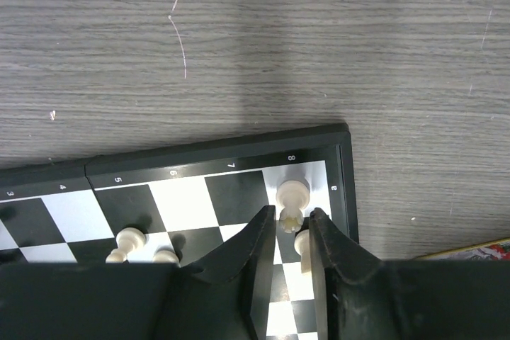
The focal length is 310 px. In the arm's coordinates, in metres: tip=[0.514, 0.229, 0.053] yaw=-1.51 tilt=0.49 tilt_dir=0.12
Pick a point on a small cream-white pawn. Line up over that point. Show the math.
Small cream-white pawn: pixel (292, 196)
Going straight down, the gripper lands at: (290, 210)
Offset right in the image ≈ 0.001 m
Offset up in the image ≈ 0.004 m
Image right, in the arm's axes = (cos(yaw), sin(yaw)) = (cos(-1.51), sin(-1.51)) = (0.061, -0.998)
Image up, in the arm's axes = (-sin(yaw), cos(yaw)) = (0.998, 0.061)
Move = offset right · image right + offset up · image up = 0.001 · (0.061, -0.998) + 0.004 · (0.998, 0.061) = (0.004, -0.001) m
Goal = tip + move = (0.514, 0.229) + (0.004, -0.001) = (0.518, 0.228) m
Length of the move = √(0.004² + (-0.001)²) = 0.004 m
Lined up already (within 0.02 m)? 0.004 < 0.02, so yes
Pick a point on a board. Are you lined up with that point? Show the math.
Board: pixel (186, 193)
Going straight down, the gripper lands at: (290, 210)
Offset right in the image ≈ -0.057 m
Offset up in the image ≈ 0.000 m
Image right, in the arm's axes = (cos(yaw), sin(yaw)) = (cos(-1.51), sin(-1.51)) = (0.061, -0.998)
Image up, in the arm's axes = (-sin(yaw), cos(yaw)) = (0.998, 0.061)
Move = offset right · image right + offset up · image up = -0.057 · (0.061, -0.998) + 0.000 · (0.998, 0.061) = (-0.003, 0.057) m
Goal = tip + move = (0.514, 0.229) + (-0.003, 0.057) = (0.511, 0.286) m
Length of the move = √((-0.003)² + 0.057²) = 0.057 m
Lined up (within 0.02 m)? 0.057 ≥ 0.02, so no
